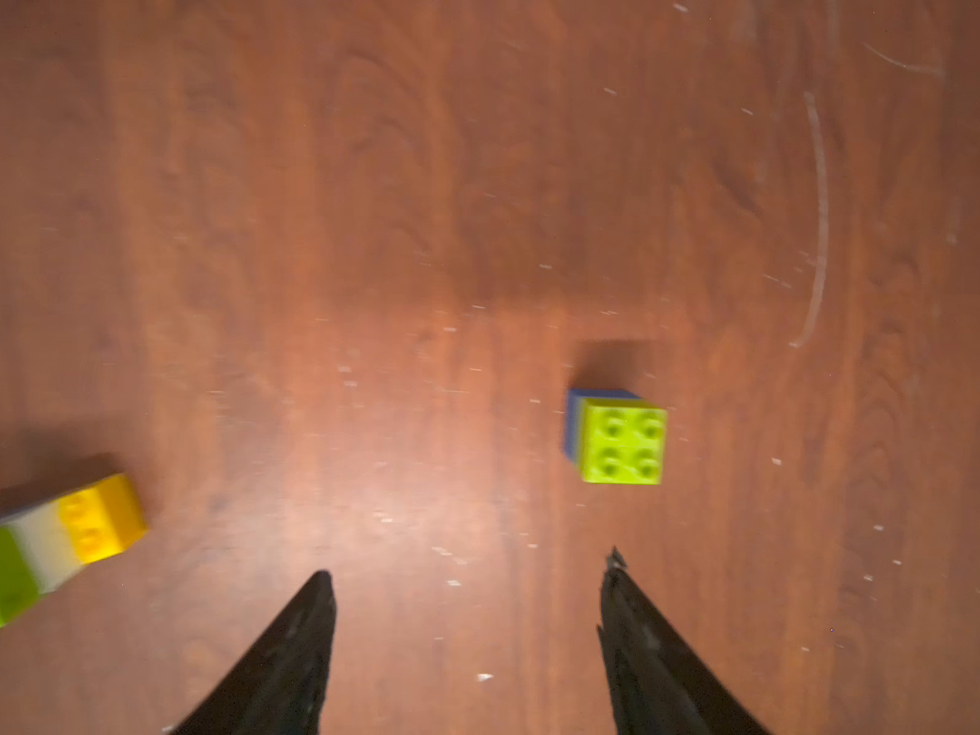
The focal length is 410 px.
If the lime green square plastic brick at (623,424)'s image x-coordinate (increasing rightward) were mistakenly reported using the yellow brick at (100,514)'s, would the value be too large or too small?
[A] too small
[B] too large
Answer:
[A]
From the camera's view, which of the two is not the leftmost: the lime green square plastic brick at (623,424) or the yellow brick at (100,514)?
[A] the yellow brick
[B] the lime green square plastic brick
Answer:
[B]
